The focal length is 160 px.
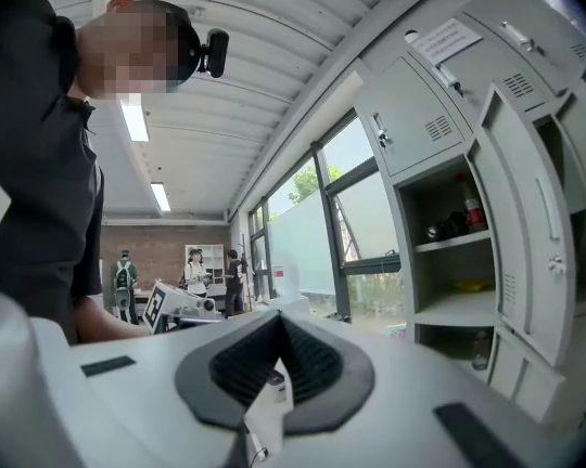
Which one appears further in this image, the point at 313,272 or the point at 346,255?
the point at 313,272

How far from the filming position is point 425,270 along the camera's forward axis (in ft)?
1.713

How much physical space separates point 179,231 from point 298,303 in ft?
13.331

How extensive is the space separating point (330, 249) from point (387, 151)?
1295 mm

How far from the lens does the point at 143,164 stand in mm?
1977

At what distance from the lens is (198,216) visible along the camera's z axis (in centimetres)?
411.9

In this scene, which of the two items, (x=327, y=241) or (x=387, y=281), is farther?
(x=327, y=241)

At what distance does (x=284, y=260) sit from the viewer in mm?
1523

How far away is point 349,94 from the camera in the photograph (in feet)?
4.271

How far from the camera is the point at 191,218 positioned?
402.2cm

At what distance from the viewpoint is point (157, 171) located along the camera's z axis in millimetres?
2299

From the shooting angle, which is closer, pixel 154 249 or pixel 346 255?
pixel 346 255

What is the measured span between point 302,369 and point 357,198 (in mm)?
1655

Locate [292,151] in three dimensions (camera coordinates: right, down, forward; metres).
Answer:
(-0.006, -1.147, 2.115)

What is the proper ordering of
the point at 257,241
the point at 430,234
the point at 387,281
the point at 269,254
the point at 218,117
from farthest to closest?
the point at 257,241 → the point at 269,254 → the point at 218,117 → the point at 387,281 → the point at 430,234

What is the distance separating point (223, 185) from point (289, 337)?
11.945 ft

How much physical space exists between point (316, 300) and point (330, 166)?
1.701 meters

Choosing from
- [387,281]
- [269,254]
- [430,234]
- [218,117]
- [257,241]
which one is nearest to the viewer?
[430,234]

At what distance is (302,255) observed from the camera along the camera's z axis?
90.90 inches

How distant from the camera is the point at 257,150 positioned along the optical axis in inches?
94.39

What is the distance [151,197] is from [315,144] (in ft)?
11.015

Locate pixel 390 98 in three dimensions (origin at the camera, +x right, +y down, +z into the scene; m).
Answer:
(0.365, -0.508, 0.453)

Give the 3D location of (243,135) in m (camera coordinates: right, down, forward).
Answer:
(-0.694, -1.385, 2.050)
